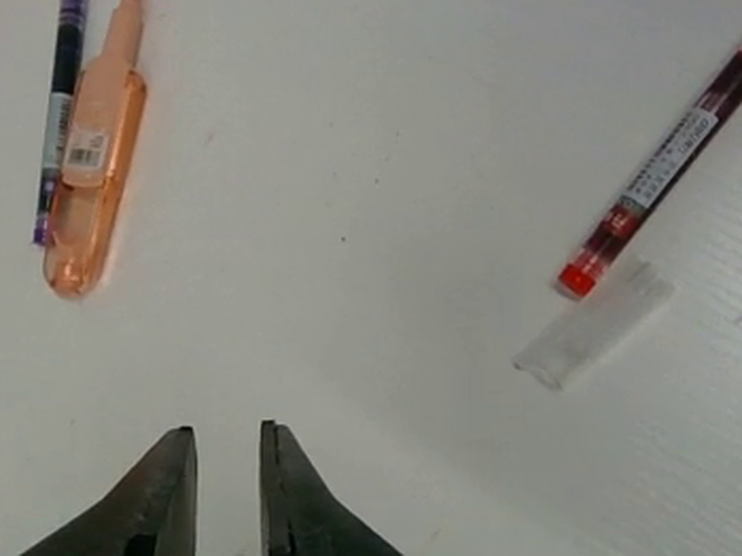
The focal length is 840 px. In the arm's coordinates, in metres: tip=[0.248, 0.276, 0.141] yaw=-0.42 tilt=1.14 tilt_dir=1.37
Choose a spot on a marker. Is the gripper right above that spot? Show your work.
Marker: pixel (740, 77)
Spot straight below the gripper: (401, 476)
Gap right in the picture ≈ 0.100 m
Gap up in the picture ≈ 0.100 m
Picture right, in the arm's axes = (cos(yaw), sin(yaw)) = (cos(-0.42), sin(-0.42)) = (0.913, -0.408)
Picture up, in the arm's axes = (-sin(yaw), cos(yaw)) = (0.408, 0.913)
Move = gap right × picture right + gap up × picture up = 0.100 × (0.913, -0.408) + 0.100 × (0.408, 0.913) = (0.132, 0.051) m
New position = tip + move = (0.248, 0.276) + (0.132, 0.051) = (0.380, 0.327) m
Length of the move = √(0.132² + 0.051²) = 0.142 m
Lined up (within 0.02 m)? 0.142 ≥ 0.02, so no
